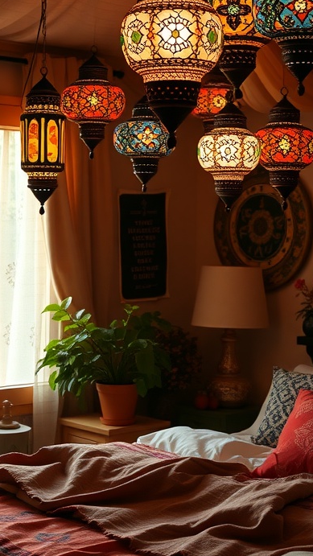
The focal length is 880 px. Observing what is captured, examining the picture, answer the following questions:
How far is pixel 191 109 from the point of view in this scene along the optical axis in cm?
221

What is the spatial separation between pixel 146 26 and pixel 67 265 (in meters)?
2.98

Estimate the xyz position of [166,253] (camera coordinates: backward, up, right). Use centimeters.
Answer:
(-573, 16, 6)

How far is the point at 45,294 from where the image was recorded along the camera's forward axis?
16.4ft

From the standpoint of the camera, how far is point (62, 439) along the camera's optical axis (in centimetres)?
508

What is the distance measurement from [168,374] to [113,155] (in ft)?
4.52

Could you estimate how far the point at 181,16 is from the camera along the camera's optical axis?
2.09m

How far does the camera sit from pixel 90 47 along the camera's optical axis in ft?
16.8

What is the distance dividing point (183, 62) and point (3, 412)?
2993mm

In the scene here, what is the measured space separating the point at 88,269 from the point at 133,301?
0.50m

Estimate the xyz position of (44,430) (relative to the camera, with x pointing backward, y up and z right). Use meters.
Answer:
(-5.00, -0.86, -0.63)

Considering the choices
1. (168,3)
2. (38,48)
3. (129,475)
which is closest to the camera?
(168,3)

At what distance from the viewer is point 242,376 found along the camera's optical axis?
218 inches

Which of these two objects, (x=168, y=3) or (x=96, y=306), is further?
(x=96, y=306)

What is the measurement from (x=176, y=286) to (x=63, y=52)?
5.58 feet

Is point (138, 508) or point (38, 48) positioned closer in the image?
point (138, 508)

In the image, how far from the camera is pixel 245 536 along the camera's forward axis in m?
2.80

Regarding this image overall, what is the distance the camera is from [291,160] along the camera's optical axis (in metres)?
3.29

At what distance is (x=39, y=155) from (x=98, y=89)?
1.18 ft

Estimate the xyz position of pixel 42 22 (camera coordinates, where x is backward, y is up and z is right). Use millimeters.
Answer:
(-4379, 1282, -573)

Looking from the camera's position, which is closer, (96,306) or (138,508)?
(138,508)

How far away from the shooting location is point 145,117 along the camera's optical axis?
3309mm

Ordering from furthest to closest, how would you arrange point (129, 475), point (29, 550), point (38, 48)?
1. point (38, 48)
2. point (129, 475)
3. point (29, 550)
